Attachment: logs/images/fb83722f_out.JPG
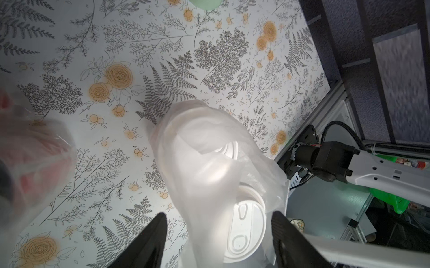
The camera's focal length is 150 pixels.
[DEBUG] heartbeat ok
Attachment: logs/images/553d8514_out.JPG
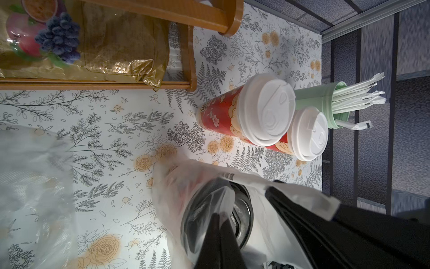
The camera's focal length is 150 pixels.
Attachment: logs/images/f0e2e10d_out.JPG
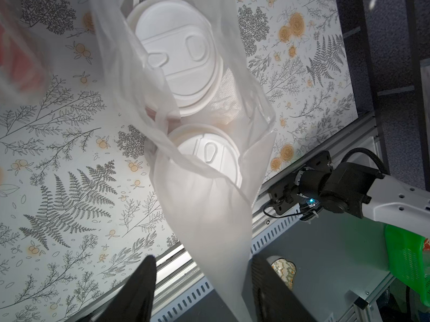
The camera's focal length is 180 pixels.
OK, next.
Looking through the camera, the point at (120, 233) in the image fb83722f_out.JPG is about 11.2 in away.
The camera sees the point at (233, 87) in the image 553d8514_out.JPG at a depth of 14.9 in.
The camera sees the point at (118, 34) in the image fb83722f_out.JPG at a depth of 10.1 in.
